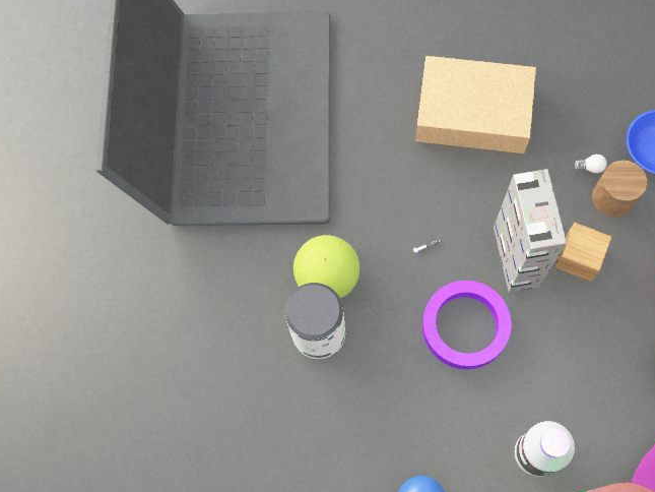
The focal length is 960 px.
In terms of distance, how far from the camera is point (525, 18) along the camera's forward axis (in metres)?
1.323

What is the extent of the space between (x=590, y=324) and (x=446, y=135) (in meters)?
0.297

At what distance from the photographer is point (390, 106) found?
4.237 ft

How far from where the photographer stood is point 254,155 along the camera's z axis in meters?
1.264

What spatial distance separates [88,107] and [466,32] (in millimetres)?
527

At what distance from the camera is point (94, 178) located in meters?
1.277

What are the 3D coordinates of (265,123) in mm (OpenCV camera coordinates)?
(-82, -163, 1277)

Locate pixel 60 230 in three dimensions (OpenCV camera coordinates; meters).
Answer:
(-0.350, -0.021, 1.257)

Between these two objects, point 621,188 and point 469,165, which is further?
point 469,165

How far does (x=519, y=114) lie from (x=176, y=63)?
18.08 inches

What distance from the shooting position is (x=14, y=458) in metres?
1.170

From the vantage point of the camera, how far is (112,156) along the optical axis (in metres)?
1.093

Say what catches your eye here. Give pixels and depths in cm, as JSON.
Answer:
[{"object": "block", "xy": [583, 252], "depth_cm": 116.9}, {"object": "laptop", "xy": [214, 108], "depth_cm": 128.7}, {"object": "can", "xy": [316, 320], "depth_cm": 108.1}]

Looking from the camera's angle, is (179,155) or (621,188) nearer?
(621,188)

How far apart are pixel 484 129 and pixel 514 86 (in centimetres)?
7.1

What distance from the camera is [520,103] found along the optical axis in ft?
4.031

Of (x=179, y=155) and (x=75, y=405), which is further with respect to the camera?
(x=179, y=155)

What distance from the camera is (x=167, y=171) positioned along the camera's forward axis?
1.236m
